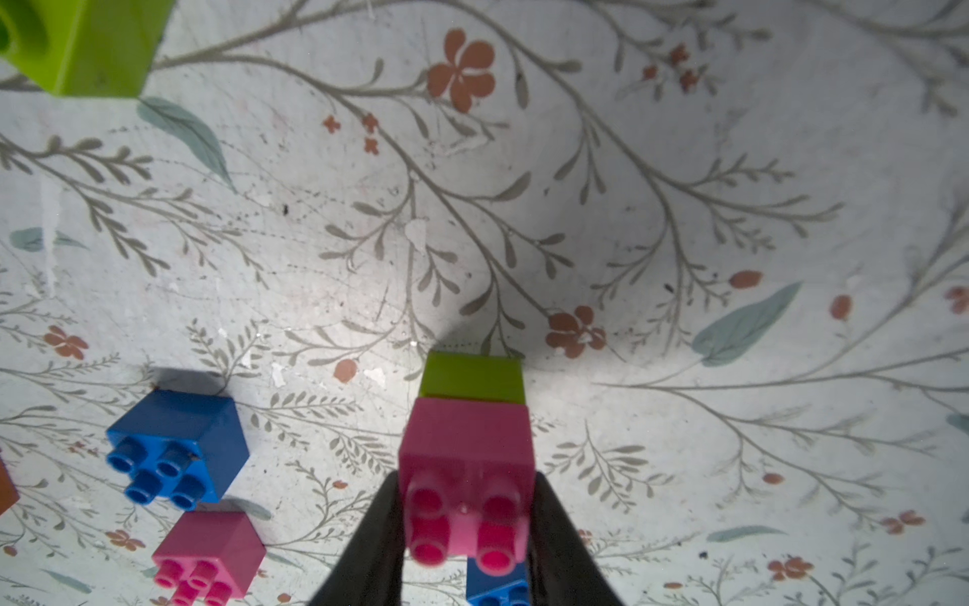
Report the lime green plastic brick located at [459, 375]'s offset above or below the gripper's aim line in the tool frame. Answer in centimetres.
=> Up: 2 centimetres.
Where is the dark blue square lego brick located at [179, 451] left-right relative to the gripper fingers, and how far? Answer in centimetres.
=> Left: 10 centimetres.
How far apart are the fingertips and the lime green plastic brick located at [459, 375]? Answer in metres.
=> Roughly 0.03 metres.
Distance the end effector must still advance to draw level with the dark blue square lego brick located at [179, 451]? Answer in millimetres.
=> Roughly 17 millimetres.
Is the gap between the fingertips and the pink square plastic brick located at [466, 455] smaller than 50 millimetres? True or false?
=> True.
